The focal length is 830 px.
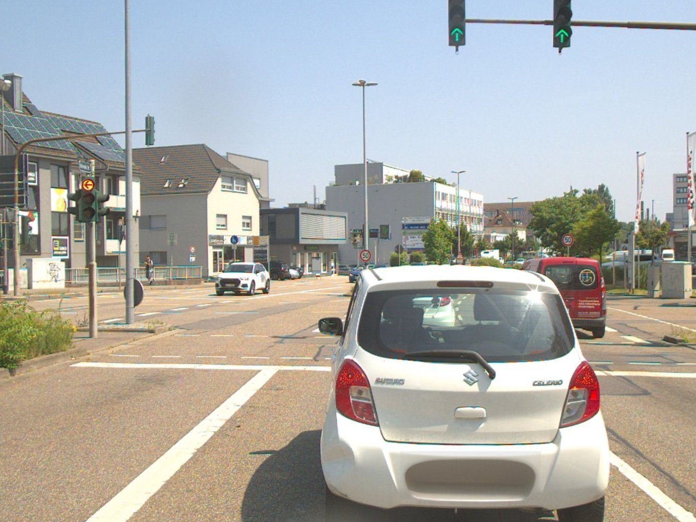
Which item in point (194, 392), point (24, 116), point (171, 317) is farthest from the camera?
point (24, 116)

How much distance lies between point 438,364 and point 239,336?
14039 millimetres

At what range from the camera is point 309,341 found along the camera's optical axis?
17.0 metres

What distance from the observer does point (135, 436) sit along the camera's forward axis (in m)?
7.55

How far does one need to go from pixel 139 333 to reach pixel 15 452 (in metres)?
11.5

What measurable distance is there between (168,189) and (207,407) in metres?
70.1

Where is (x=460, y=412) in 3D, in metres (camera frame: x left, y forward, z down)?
(-0.59, 4.34, 0.76)

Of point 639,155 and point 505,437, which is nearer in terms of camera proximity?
point 505,437

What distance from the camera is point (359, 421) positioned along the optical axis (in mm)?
4387

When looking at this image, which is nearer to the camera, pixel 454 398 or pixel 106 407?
pixel 454 398

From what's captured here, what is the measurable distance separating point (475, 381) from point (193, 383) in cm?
719

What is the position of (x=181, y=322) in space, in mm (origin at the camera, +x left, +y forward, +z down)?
(4358, 21745, 1551)

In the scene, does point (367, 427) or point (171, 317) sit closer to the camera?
point (367, 427)

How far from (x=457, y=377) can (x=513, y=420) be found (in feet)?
1.21

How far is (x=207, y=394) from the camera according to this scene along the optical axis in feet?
32.8

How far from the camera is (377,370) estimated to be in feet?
14.5

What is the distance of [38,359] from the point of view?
1246 cm

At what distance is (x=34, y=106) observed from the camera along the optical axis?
56154 millimetres

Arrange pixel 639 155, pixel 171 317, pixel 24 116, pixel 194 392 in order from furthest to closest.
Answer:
pixel 24 116 > pixel 639 155 > pixel 171 317 > pixel 194 392

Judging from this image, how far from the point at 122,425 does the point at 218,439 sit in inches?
49.4

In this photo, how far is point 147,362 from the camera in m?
13.2

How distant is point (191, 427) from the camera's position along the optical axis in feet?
26.0

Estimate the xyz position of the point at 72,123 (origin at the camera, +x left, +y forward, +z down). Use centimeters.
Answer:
(2095, 6310, -998)
